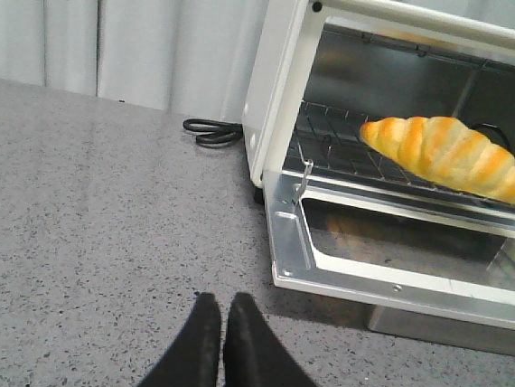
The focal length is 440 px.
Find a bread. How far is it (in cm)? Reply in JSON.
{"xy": [443, 154], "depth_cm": 37.4}
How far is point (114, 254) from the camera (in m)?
0.332
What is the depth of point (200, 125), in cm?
62.2
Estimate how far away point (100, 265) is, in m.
0.318
